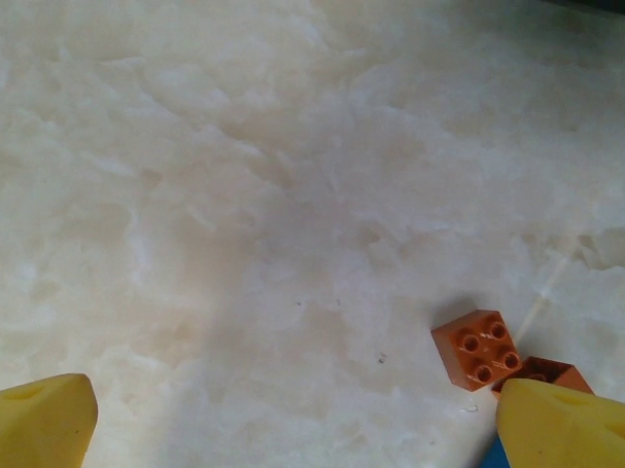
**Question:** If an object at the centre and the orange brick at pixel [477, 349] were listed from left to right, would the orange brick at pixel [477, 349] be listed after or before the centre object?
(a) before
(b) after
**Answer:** (b) after

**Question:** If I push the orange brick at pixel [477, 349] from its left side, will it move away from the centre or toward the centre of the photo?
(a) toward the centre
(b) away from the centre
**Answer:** (b) away from the centre

